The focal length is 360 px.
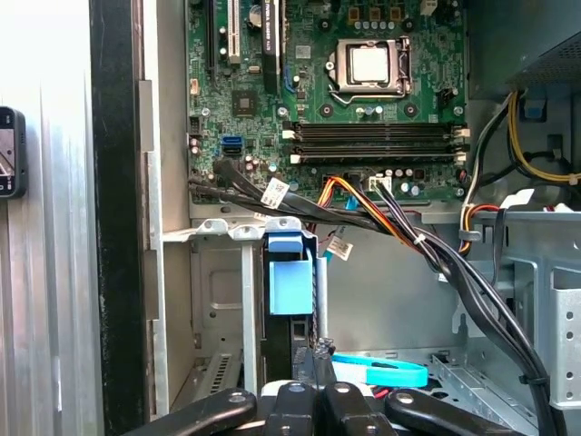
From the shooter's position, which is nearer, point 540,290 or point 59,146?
point 540,290

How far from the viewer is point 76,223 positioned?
323mm

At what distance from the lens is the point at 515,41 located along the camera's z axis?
26.4 cm

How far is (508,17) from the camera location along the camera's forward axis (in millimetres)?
271

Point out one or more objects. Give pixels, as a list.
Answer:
- light blue flat cable (381, 371)

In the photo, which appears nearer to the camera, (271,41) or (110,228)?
(110,228)

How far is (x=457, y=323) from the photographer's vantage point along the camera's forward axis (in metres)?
0.279

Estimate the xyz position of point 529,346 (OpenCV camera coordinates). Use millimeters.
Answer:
(144, 75, 213)

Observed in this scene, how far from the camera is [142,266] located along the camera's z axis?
6.14 inches

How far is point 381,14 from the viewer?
0.312 m

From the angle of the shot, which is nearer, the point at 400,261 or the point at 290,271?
the point at 290,271

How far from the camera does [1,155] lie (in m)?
0.306

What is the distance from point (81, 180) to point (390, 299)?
30.6 centimetres

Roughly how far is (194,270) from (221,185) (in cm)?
8.7

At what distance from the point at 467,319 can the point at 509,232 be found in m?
0.074

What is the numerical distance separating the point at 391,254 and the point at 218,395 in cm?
26.2

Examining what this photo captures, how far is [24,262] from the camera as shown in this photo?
323mm

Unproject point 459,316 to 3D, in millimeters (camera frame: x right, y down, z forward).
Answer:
(132, 74, 279)
